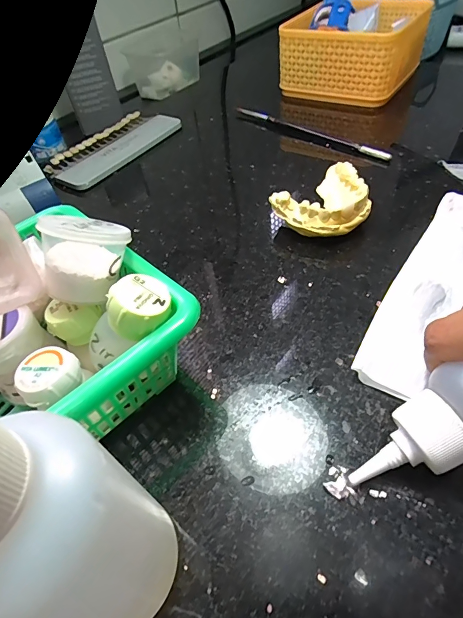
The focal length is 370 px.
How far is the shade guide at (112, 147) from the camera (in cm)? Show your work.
Opposite edges: (54, 182), (171, 116)
Physical size parallel to the image plane ≈ 14.0 cm
Size in the image = √((171 − 54)² + (182 − 116)²) = 134 px
Depth = focal length × physical size / size in the image = 370 × 14.0 / 134 = 38.7 cm
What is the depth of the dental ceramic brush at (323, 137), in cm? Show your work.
Opposite edges: (237, 113), (391, 160)
Physical size parallel to the image plane ≈ 15.9 cm
Size in the image = √((391 − 237)² + (160 − 113)²) = 161 px
Depth = focal length × physical size / size in the image = 370 × 15.9 / 161 = 36.5 cm
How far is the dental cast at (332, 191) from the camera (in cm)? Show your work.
Opposite edges: (284, 224), (368, 185)
Physical size parallel to the image plane ≈ 6.5 cm
Size in the image = √((368 − 284)² + (224 − 185)²) = 93 px
Depth = focal length × physical size / size in the image = 370 × 6.5 / 93 = 25.9 cm
